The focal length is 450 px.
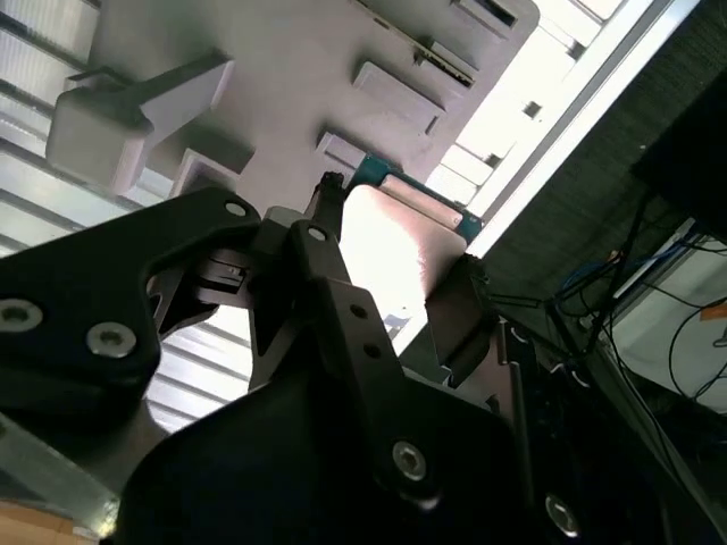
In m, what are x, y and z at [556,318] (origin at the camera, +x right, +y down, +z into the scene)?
(0.522, 0.129, 1.204)

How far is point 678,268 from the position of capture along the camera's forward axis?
1.154 m

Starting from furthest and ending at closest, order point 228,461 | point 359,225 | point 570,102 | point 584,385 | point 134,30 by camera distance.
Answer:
point 570,102 > point 134,30 > point 359,225 > point 584,385 > point 228,461

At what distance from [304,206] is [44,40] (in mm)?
185

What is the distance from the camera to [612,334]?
1.281 m

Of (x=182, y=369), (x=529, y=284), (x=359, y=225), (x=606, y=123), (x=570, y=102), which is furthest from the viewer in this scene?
(x=529, y=284)

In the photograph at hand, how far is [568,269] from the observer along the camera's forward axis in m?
1.325

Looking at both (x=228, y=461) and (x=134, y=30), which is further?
(x=134, y=30)

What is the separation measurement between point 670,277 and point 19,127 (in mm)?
1362

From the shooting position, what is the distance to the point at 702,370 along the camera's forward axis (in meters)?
1.355

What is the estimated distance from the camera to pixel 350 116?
28.4cm

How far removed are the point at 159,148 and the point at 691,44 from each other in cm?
120.0

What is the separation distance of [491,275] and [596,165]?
0.407 m

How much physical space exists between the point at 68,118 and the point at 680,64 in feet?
4.191

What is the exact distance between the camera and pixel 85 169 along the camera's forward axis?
0.523ft

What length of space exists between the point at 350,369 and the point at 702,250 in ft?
4.079

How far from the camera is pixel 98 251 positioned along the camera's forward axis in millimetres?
76

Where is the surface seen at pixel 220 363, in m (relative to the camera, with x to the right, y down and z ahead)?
(-0.128, 0.085, 0.410)

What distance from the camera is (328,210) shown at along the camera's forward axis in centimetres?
12.5

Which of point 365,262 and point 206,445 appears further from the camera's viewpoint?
point 365,262

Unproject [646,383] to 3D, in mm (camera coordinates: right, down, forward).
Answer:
(923, 365, 1443)

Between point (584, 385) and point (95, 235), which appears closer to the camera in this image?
point (95, 235)

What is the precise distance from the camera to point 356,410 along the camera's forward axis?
6.7cm
